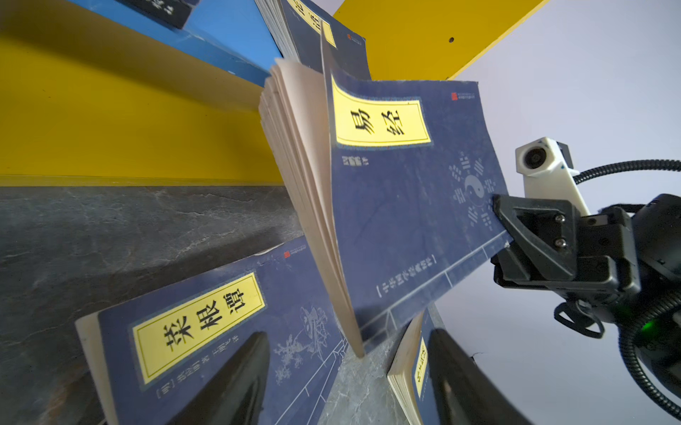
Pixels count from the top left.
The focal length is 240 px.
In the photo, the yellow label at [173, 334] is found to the left of the gripper.
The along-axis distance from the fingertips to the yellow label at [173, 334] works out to 4 cm.
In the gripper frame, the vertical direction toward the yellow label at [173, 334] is down.
